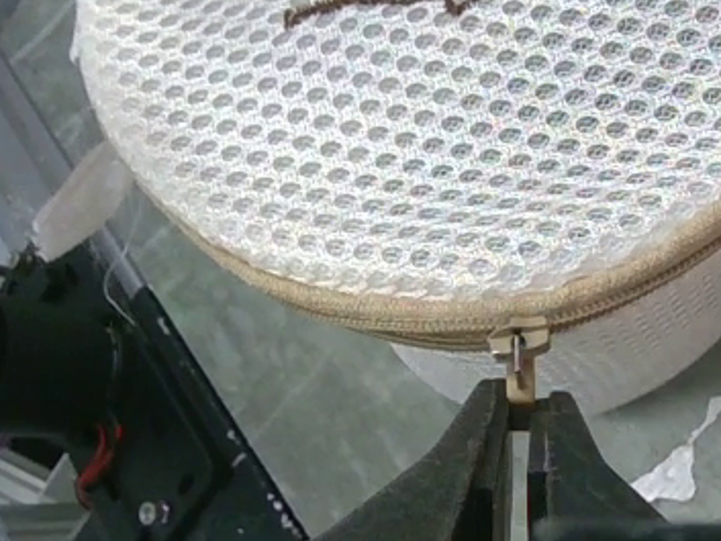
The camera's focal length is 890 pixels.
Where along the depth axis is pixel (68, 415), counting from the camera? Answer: Close to 43.6 centimeters.
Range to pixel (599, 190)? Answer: Approximately 13.1 centimeters.
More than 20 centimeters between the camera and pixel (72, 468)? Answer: Yes
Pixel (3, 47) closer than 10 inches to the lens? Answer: No
